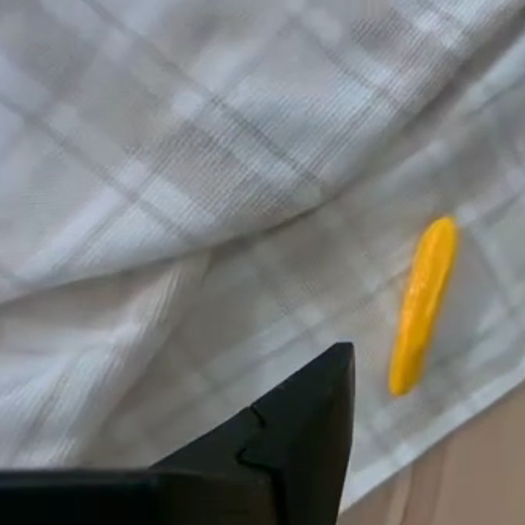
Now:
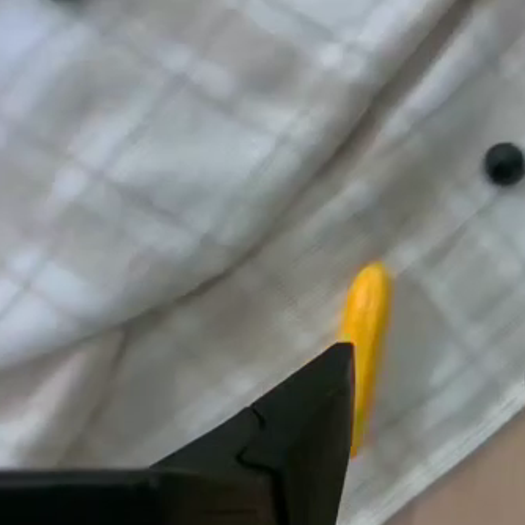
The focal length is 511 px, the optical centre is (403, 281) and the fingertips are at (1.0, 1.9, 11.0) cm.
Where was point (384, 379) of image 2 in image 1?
[442, 323]
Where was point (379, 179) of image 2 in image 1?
[456, 142]
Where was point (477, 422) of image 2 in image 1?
[511, 368]
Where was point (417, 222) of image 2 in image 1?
[479, 186]
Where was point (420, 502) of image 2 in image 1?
[458, 433]
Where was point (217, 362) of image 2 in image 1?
[292, 292]
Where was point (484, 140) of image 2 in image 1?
out of view
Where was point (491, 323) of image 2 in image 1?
out of view
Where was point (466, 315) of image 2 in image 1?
[512, 273]
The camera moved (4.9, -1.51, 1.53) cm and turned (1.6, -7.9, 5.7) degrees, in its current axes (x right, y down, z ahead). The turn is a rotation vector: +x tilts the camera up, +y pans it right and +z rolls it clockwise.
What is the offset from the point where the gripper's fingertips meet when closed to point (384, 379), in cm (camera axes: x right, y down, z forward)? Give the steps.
Match in image 1: (442, 323)
Lens distortion: small
With the camera's turn undone = (442, 323) rotated by (-1.6, 7.9, -5.7) degrees = (519, 331)
Disparity in x = 519 − 384 = 135 px
Pixels from centre = 519 − 403 = 116 px
Depth = (focal length × move right − pixels from centre × move ahead) ÷ disparity = (511 × 4.9 − 116 × 1.53) ÷ 135 = (2503.9 − 177.48) ÷ 135 = 2326.42 ÷ 135 = 17.2 cm
Right of the camera = (x − centre x) × depth ÷ focal length = (384 − 403) × 17.2 ÷ 511 = -0.6 cm
Down from the camera = (y − centre y) × depth ÷ focal length = (379 − 281) × 17.2 ÷ 511 = 3.3 cm
Offset = (right, down, depth) − fingertips = (-0.6, 3.3, 17.2) − (1.0, 1.9, 11.0) = (-1.6, 1.4, 6.2) cm
Would closing now pinch that exact spot? no
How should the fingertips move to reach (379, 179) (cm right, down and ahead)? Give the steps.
Match in image 1: (456, 142)
Lens distortion: small
With the camera's turn undone = (456, 142) rotated by (-1.6, 7.9, -5.7) degrees = (514, 146)
Disparity in x = 514 − 379 = 135 px
Pixels from centre = 514 − 403 = 111 px
Depth = (focal length × move right − pixels from centre × move ahead) ÷ disparity = (511 × 4.9 − 111 × 1.53) ÷ 135 = (2503.9 − 169.83) ÷ 135 = 2334.07 ÷ 135 = 17.3 cm
Right of the camera = (x − centre x) × depth ÷ focal length = (379 − 403) × 17.3 ÷ 511 = -0.8 cm
Down from the camera = (y − centre y) × depth ÷ focal length = (179 − 281) × 17.3 ÷ 511 = -3.5 cm
Offset = (right, down, depth) − fingertips = (-0.8, -3.5, 17.3) − (1.0, 1.9, 11.0) = (-1.8, -5.4, 6.3) cm
Would closing now pinch that exact spot? no
